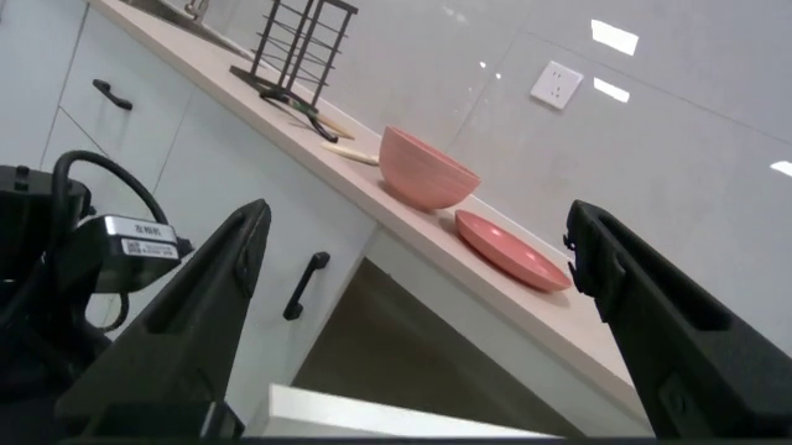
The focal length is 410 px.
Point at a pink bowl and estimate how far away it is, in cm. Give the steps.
Pixel: (430, 181)
Edge pixels: (380, 152), (461, 199)
Apparent size = sqrt((461 - 380)^2 + (199 - 152)^2) = 94 px
Actual size: about 12.0 cm
Depth = focal length * actual size / apparent size = 410 * 12.0 / 94 = 52.3 cm
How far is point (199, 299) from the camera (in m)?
0.081
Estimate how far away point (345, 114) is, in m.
1.218
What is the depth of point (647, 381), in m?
0.084
